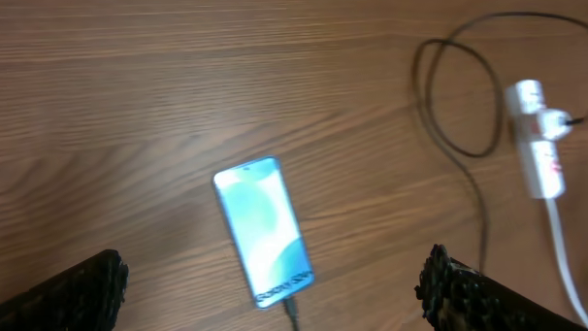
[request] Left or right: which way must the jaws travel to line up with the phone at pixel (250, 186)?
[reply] left
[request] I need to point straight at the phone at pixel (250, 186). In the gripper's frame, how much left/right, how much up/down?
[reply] left by 30mm, down by 112mm
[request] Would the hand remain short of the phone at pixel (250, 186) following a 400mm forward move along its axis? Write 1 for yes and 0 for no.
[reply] 0
